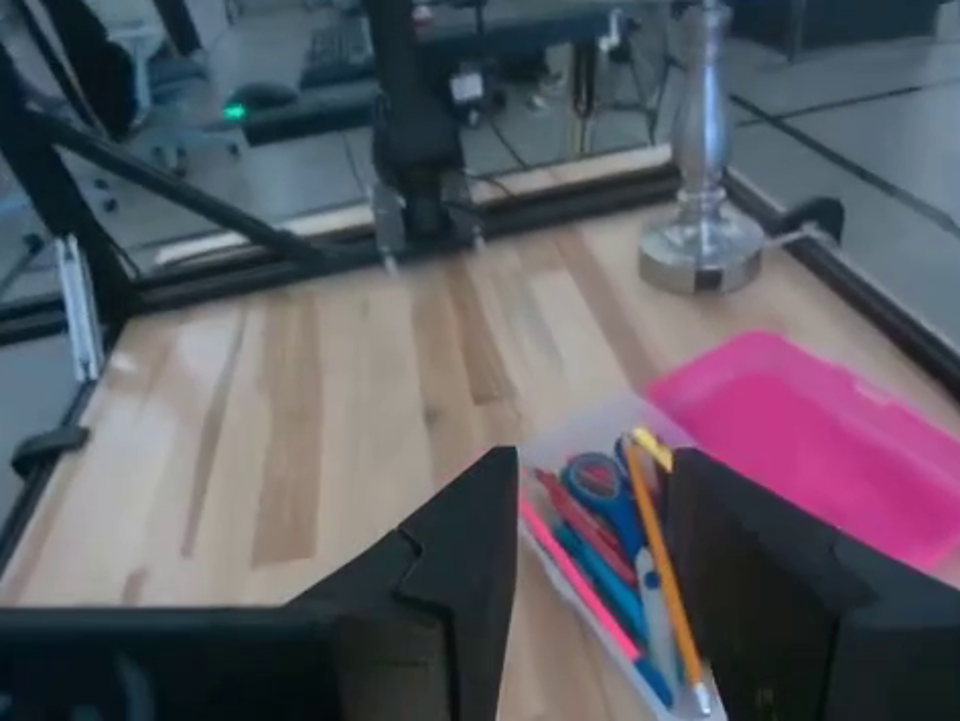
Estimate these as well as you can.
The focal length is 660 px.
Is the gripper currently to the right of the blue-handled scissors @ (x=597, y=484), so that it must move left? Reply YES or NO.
NO

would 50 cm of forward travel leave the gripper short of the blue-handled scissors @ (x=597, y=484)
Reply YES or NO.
NO

